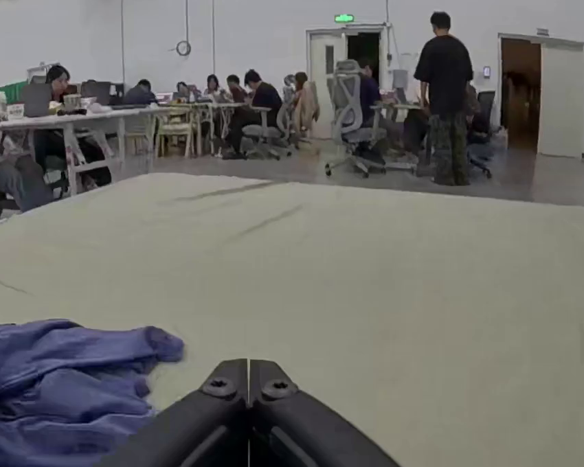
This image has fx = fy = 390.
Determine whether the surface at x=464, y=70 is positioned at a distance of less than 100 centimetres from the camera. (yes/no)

No

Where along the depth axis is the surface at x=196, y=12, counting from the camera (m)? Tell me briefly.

Seen from the camera, the surface at x=196, y=12 lies at a depth of 7.075 metres.

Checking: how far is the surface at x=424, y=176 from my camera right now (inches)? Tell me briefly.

The range from the camera to the surface at x=424, y=176 is 160.2 inches.

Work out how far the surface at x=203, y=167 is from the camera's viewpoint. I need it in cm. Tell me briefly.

The surface at x=203, y=167 is at a depth of 448.1 centimetres.

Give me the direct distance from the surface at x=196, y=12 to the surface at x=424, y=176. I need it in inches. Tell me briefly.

The Euclidean distance from the surface at x=196, y=12 to the surface at x=424, y=176 measures 237.7 inches.

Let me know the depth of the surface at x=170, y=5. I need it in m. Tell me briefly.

Measured from the camera, the surface at x=170, y=5 is 7.167 metres away.

